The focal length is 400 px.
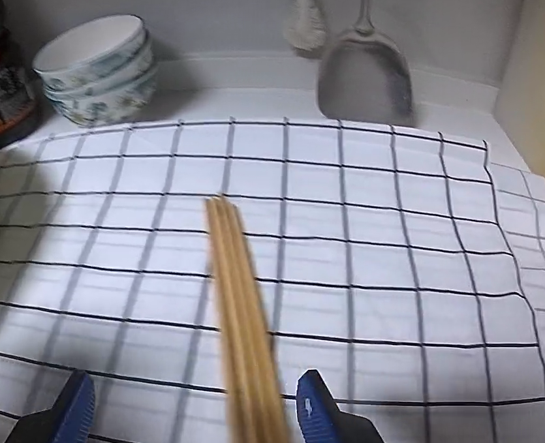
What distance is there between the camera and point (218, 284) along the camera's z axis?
0.25 metres

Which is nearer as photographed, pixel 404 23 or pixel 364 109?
pixel 364 109

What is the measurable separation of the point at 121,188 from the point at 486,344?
0.989 feet

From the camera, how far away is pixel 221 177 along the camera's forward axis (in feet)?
1.07

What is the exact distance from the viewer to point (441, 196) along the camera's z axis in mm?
323

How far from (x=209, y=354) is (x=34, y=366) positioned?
0.372ft

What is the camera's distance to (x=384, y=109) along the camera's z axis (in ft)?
1.18

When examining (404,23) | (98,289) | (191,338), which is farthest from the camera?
(404,23)

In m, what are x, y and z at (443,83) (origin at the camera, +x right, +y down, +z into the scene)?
(0.211, -0.171, 0.439)

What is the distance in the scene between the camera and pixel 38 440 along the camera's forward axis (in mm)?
67

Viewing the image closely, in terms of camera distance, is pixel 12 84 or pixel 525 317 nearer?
pixel 525 317

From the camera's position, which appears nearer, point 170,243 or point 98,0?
point 170,243

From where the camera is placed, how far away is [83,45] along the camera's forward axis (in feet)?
1.18

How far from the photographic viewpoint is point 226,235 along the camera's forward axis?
0.28 m

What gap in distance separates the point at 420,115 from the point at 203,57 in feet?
0.82

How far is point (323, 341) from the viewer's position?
0.23m

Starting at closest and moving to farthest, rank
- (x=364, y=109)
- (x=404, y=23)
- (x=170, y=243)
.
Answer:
(x=170, y=243), (x=364, y=109), (x=404, y=23)

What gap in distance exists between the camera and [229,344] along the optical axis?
8.80 inches

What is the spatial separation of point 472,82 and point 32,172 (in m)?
0.50

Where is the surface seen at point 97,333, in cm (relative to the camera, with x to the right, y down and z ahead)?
(-10.9, 6.9, 22.8)

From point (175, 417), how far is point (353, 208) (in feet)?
0.66

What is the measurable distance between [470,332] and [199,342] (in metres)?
0.18

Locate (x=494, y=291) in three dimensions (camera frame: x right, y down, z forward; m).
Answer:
(0.163, 0.043, 0.257)
